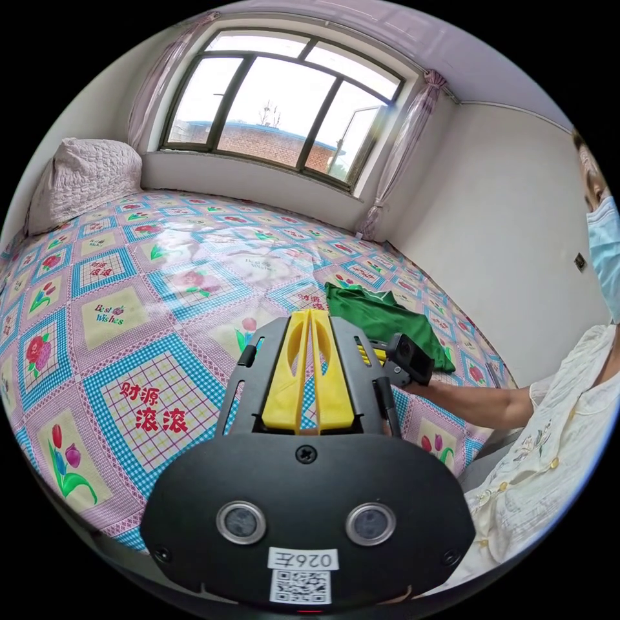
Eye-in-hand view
**Question:** Does the wide bed seen at (162, 270) or pixel (316, 209) sit farther from the camera?
**Answer:** pixel (316, 209)

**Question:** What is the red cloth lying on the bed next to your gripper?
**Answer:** The cloth is green, not red.

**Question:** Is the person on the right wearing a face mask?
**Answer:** Yes, a light blue mask is visible on the person's face.

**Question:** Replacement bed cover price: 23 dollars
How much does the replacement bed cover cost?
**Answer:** The replacement bed cover costs 23 dollars.

**Question:** How far are the wide bed seen at (162, 270) and pixel (349, 246) from each other? Use feet.
**Answer:** 4.9 feet

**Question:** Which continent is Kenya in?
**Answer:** Kenya is in Africa.

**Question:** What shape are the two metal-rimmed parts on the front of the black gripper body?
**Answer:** Round, like circles

